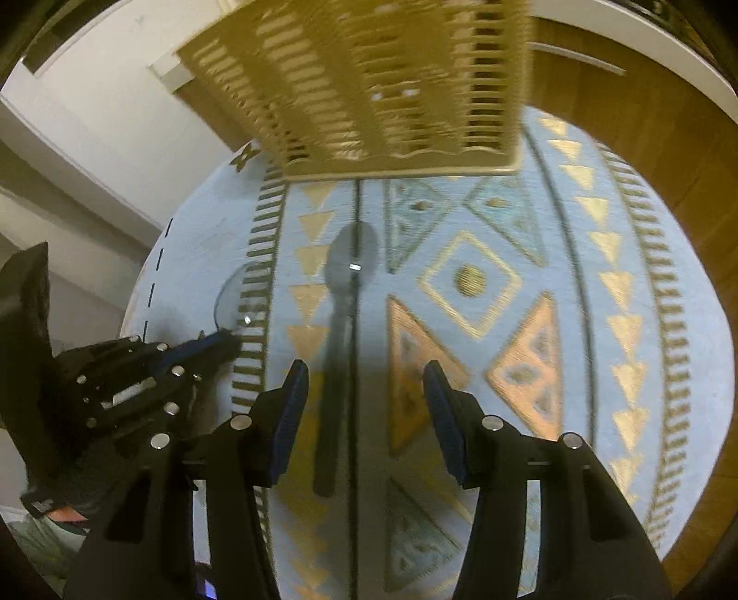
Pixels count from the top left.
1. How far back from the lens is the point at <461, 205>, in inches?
In this image, the depth of the point at <461, 205> is roughly 6.4in.
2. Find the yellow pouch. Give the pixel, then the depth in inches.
This photo doesn't show any yellow pouch.
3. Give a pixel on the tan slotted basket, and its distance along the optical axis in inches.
<369, 93>, 4.6in
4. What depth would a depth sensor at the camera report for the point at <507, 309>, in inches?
The estimated depth of the point at <507, 309> from the camera is 5.4in.
